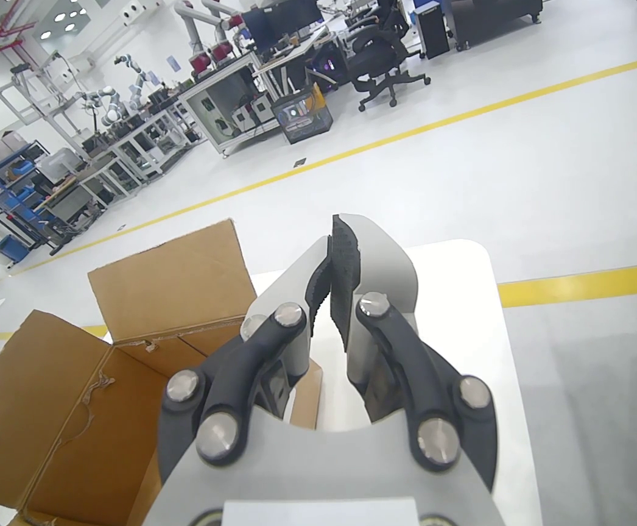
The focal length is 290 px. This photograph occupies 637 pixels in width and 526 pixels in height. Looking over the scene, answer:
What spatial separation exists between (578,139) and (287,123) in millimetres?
2411

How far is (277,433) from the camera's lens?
62 mm

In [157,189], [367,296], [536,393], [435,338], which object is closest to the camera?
[367,296]

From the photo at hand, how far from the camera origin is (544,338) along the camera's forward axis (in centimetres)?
86.1

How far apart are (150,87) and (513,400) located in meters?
6.253

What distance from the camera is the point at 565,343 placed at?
2.708 ft

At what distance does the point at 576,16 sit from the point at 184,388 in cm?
378.4

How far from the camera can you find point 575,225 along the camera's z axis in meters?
1.030

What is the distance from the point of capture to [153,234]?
10.168ft

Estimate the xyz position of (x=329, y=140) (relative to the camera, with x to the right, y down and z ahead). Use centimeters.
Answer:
(6.4, -112.8, 263.5)

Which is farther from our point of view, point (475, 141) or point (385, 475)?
point (475, 141)

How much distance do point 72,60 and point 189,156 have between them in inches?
137.45

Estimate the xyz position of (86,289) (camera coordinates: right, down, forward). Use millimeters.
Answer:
(-2351, 275, 2969)

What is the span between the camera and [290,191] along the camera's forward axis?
2.304 metres

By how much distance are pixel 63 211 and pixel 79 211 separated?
21.4 centimetres

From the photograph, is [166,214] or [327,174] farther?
[166,214]

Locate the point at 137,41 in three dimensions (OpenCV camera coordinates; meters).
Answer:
(-3.400, -4.084, 5.017)

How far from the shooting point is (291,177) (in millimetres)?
2459

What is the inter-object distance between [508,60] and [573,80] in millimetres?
752

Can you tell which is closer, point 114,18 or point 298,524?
point 298,524

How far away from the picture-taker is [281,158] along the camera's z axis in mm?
2873

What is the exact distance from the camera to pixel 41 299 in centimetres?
341.0

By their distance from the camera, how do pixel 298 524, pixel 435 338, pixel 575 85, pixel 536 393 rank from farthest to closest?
1. pixel 575 85
2. pixel 536 393
3. pixel 435 338
4. pixel 298 524
